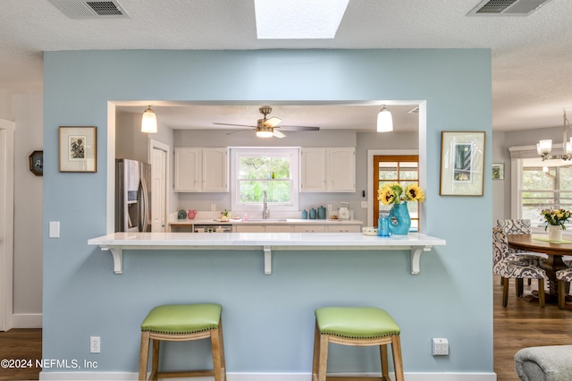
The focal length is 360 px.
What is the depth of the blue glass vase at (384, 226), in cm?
245.1
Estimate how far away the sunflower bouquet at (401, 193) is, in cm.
241.4
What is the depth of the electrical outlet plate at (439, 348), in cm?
252.1
